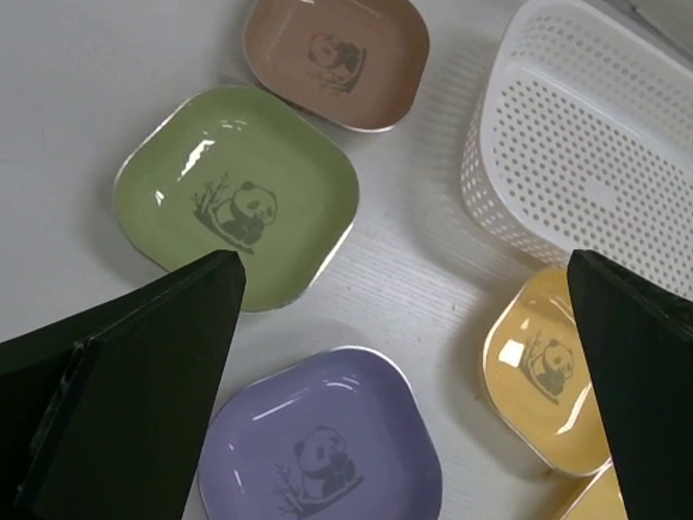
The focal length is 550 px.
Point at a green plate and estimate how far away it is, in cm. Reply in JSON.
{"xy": [234, 172], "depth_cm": 40.5}
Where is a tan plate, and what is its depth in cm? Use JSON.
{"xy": [334, 41], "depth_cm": 47.3}
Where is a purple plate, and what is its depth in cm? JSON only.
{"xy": [323, 447], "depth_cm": 37.6}
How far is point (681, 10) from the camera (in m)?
0.67
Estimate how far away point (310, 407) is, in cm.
37.7
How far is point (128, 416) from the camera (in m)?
0.09
